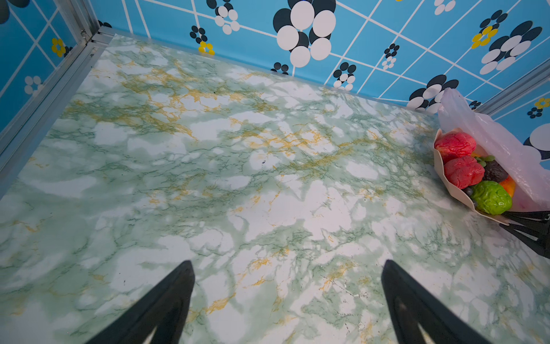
[request] What's the distance to point 131,157 from the camera position in centimeters? Answer in JSON.
[reply] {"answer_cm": 29.6}
[request] What margin of depth does point 307,69 have over point 210,84 in centimeters? Answer in JSON.
[reply] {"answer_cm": 13.2}
[request] What's the z-distance of point 388,14 from the camera in centimeters? Answer in JSON.
[reply] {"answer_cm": 45.2}
[request] How far is point 194,40 from me, looking through this camera in centimeters? Answer in JSON.
[reply] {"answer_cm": 46.4}
[request] Can you tell how far point 476,288 is from the camera in centimeters? Answer in JSON.
[reply] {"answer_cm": 38.3}
